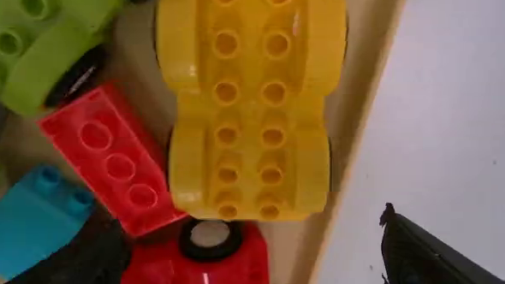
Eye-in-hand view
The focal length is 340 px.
lateral offset of the red brick at column 116, row 162 from the gripper fingers?
left 5.5 cm
Ignoring left-right and up-down, how far ahead of the fingers along the gripper's pointing direction is the red brick at column 116, row 162?
4.1 cm
